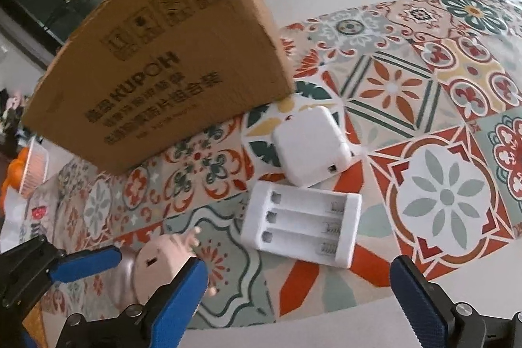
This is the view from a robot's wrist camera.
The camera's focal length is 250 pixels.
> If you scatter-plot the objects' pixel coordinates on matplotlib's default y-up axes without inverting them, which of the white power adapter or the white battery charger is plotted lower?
The white power adapter
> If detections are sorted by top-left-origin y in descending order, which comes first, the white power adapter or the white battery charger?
The white battery charger
